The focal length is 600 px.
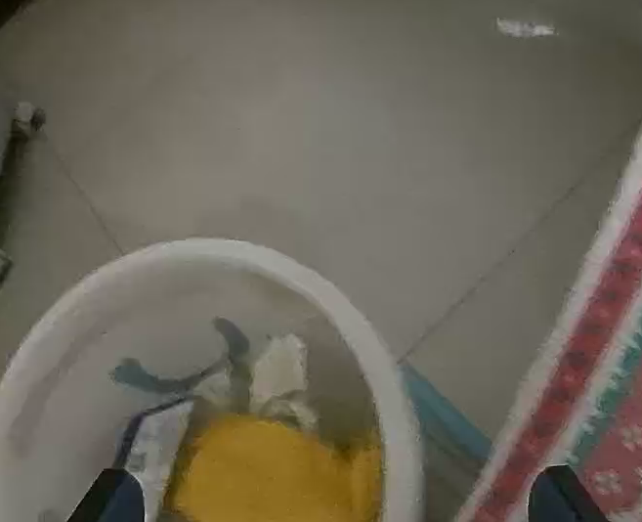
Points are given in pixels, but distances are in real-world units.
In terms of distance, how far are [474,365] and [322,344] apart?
11.67 inches

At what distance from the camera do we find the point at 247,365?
309mm

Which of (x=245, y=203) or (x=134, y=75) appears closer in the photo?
(x=245, y=203)

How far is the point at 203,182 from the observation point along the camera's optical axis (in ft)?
2.283

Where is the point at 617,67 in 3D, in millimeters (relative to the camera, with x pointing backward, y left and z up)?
(-589, -324, 221)

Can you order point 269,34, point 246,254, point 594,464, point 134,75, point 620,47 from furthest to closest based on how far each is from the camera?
point 134,75
point 269,34
point 620,47
point 246,254
point 594,464

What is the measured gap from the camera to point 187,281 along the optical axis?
24.7 centimetres

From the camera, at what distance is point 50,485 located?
24.3 cm

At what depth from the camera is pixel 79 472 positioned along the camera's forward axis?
0.867 feet

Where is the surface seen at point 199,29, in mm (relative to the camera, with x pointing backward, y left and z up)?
(-877, 188, 361)

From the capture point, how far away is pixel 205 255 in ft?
0.757

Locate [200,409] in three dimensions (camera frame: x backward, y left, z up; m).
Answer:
(-0.272, 0.056, -0.068)

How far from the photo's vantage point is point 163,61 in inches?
34.11

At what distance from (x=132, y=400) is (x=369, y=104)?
0.477 metres

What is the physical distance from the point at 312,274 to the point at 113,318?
100 millimetres

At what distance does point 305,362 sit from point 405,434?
0.088 meters

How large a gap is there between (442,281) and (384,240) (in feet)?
0.239

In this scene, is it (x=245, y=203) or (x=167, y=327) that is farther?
(x=245, y=203)

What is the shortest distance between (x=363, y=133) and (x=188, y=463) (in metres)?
0.477

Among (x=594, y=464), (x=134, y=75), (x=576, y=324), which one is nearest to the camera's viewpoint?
(x=594, y=464)

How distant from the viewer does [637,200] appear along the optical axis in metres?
0.181

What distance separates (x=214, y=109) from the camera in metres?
0.758
